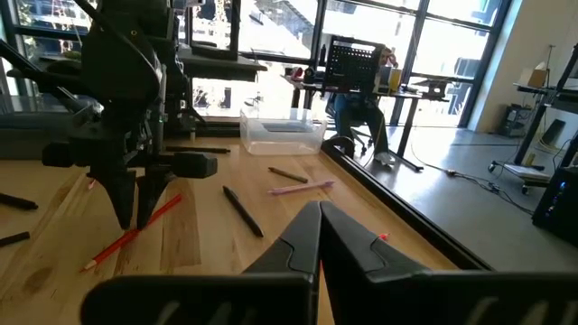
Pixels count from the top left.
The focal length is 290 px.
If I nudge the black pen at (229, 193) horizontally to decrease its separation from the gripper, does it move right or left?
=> right
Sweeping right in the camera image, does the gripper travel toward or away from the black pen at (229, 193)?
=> away from
